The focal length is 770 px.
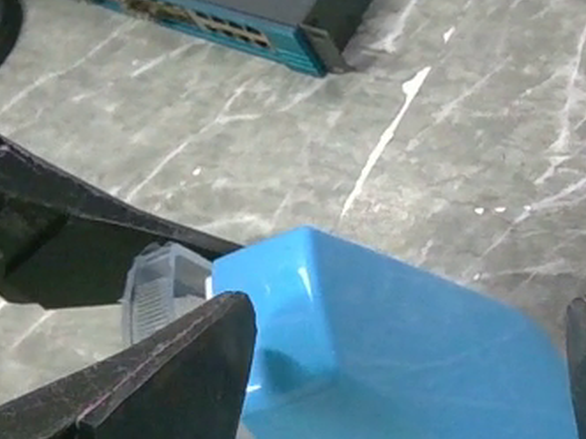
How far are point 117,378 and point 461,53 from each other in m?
0.36

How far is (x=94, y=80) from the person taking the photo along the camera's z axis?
53.8cm

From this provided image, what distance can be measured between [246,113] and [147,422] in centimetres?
37.8

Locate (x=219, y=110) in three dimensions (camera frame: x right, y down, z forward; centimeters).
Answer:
(-4.2, -6.6, 47.9)

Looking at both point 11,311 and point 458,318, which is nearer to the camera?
point 458,318

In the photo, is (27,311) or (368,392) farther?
(27,311)

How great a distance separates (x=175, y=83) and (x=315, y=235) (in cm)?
35.0

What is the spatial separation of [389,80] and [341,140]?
45 mm

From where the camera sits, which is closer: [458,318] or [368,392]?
[368,392]

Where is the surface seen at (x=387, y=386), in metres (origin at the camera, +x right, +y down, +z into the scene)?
(0.022, 0.038, 0.174)

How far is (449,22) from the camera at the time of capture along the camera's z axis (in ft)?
1.43

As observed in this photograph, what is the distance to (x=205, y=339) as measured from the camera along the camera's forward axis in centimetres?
12.6

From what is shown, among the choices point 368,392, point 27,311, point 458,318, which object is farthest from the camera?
point 27,311

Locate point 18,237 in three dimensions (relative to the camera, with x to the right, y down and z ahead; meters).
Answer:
(-0.065, 0.004, 0.202)

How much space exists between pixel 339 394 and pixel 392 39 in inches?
12.55

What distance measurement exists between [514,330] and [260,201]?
233mm

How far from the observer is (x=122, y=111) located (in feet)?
1.68

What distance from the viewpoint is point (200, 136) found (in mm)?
476

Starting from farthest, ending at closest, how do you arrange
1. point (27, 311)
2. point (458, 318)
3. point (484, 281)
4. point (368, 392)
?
point (27, 311) → point (484, 281) → point (458, 318) → point (368, 392)

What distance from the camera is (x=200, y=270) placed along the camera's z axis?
0.613ft

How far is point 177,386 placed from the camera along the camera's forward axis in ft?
0.37

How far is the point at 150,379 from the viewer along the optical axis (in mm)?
104

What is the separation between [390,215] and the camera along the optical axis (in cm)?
39.5
